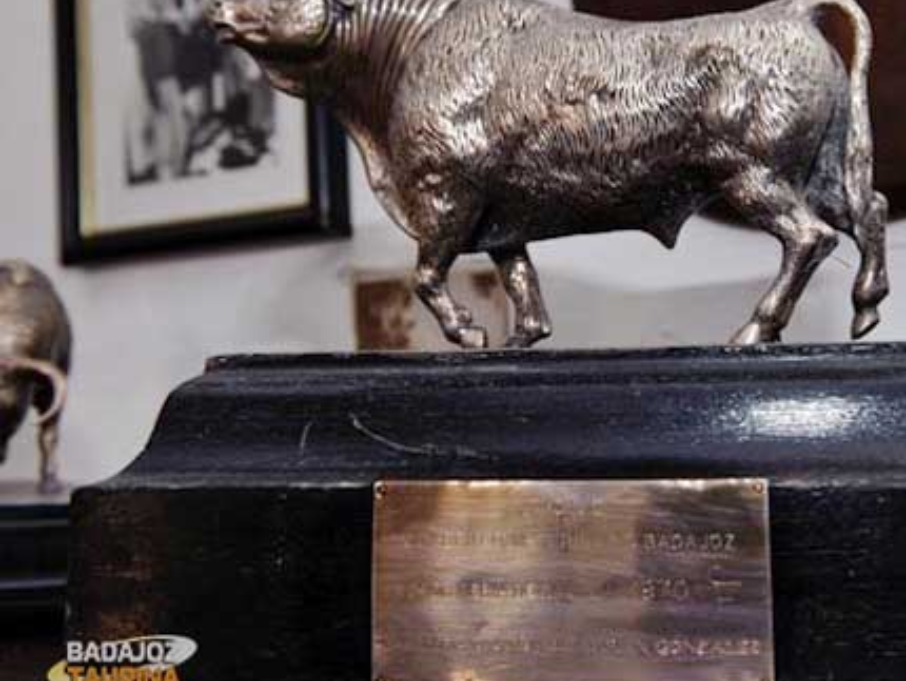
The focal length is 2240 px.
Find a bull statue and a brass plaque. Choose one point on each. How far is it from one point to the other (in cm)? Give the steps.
Bull statue: pixel (569, 121), depth ≈ 88.9 cm
Brass plaque: pixel (572, 589), depth ≈ 80.2 cm
Offset across the image ≈ 17.3 cm
Depth offset = 88.9 - 80.2 = 8.7 cm
Distance = √(offset across the image² + depth offset²) = √(17.3² + 8.7²) = 19.4 cm
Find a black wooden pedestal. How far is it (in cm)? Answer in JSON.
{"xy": [812, 420], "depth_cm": 81.9}
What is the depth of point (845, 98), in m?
0.89
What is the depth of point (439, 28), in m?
0.92
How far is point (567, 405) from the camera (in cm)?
83.5
